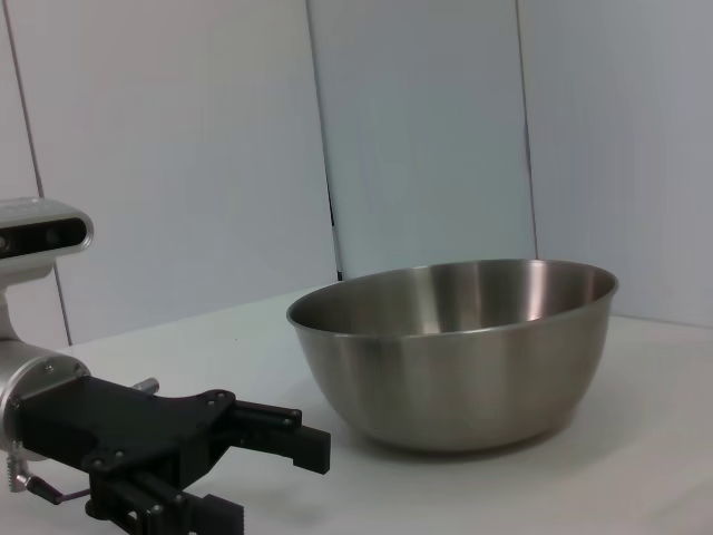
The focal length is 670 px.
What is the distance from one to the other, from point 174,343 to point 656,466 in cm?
56.2

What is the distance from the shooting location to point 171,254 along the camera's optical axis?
35.47 inches

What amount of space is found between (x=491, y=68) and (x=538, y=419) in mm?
456

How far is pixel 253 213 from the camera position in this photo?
959 millimetres

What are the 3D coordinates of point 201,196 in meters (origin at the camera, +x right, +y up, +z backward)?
(-0.220, 0.098, -0.915)

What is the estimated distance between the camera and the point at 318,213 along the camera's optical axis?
3.342 feet

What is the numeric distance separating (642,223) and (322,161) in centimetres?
50.9

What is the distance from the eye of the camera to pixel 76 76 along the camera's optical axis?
81.3 centimetres

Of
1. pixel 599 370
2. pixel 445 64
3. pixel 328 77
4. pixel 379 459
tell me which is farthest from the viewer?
pixel 328 77

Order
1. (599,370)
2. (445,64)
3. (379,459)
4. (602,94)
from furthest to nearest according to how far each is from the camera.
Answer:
(445,64) → (602,94) → (599,370) → (379,459)

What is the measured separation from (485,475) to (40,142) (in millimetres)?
665

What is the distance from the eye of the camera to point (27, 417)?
1.038ft

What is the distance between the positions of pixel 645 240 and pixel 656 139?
3.68 inches

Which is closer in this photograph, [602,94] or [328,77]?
[602,94]

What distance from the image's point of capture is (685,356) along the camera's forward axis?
1.813 feet

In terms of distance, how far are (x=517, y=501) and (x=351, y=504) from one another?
89mm

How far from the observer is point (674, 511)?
0.334 m

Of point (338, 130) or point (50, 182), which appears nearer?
point (50, 182)

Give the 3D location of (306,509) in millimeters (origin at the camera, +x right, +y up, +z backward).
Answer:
(-31, -133, -374)

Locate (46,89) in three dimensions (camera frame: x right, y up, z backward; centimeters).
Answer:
(-37.2, 21.0, -79.8)

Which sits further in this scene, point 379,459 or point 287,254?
point 287,254

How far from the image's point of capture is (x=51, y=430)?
1.015 feet

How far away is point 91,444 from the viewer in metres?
0.297
